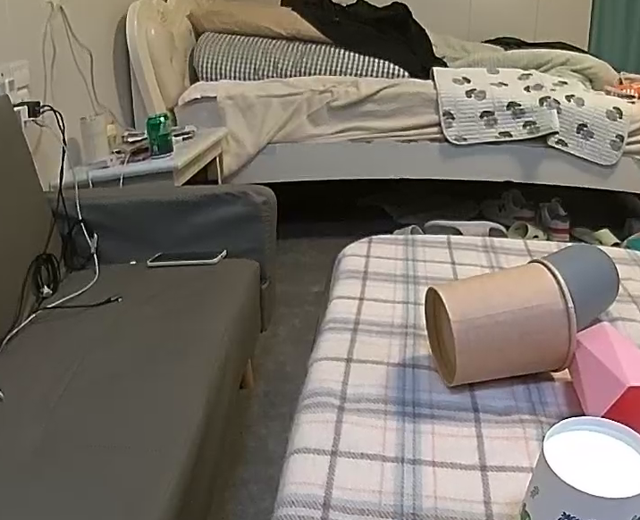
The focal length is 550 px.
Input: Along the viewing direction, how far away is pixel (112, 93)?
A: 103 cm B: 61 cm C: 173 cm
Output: C
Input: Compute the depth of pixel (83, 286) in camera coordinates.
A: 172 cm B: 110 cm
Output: B
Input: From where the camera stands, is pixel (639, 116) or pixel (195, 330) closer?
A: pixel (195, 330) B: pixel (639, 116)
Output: A
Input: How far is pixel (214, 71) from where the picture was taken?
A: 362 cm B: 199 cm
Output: B
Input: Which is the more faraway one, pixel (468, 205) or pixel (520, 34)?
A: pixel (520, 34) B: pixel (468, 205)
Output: A
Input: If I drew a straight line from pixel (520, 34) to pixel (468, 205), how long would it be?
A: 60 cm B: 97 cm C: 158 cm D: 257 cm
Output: C
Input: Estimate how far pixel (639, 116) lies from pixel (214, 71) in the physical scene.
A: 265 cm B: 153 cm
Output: B
